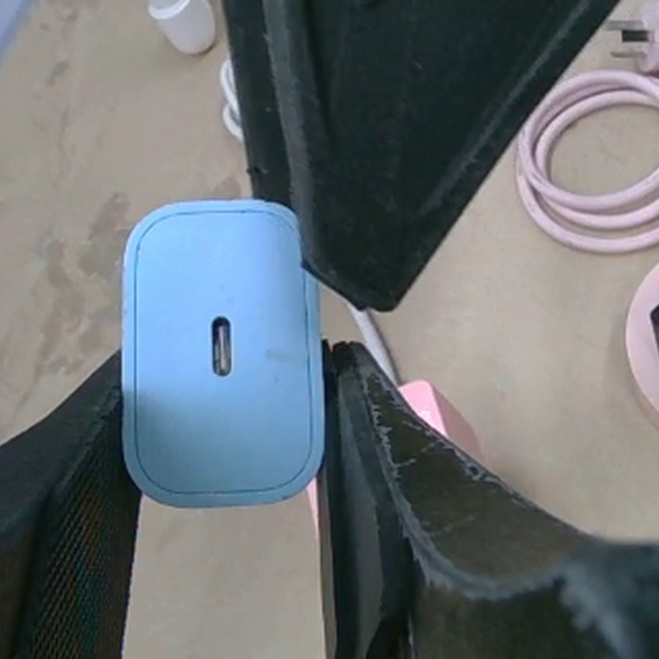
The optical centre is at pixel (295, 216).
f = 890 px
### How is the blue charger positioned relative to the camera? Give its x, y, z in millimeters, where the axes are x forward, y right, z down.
[124, -10, 17]

